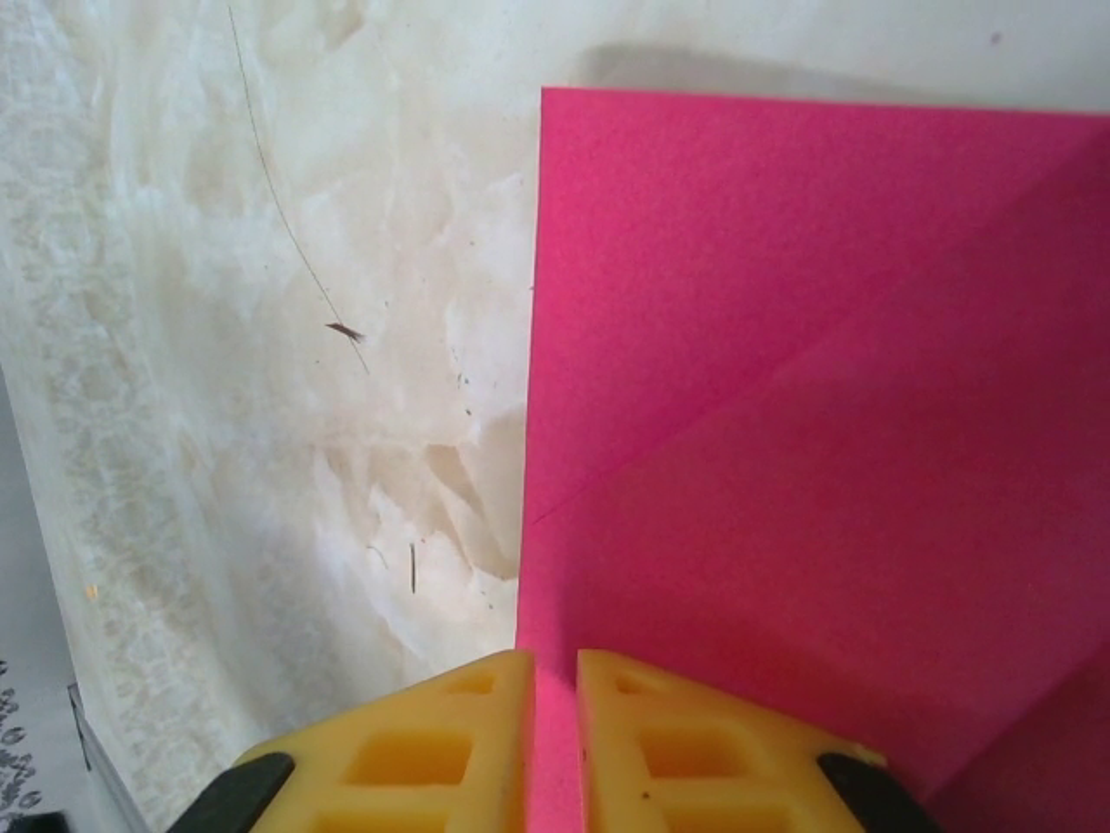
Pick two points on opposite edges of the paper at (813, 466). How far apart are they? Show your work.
Real size ≈ 5.9 cm
Endpoints: (813, 103), (813, 721)
Apparent size = 721 − 103 = 618 px
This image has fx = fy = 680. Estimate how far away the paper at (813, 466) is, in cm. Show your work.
Depth = focal length × real size ÷ apparent size = 680 × 5.9 ÷ 618 = 6.5 cm
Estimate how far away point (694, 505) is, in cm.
7.4
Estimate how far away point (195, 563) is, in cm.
21.6
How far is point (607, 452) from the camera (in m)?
0.081
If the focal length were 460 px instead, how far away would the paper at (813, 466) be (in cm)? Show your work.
Depth = focal length × real size ÷ apparent size = 460 × 5.9 ÷ 618 = 4.4 cm
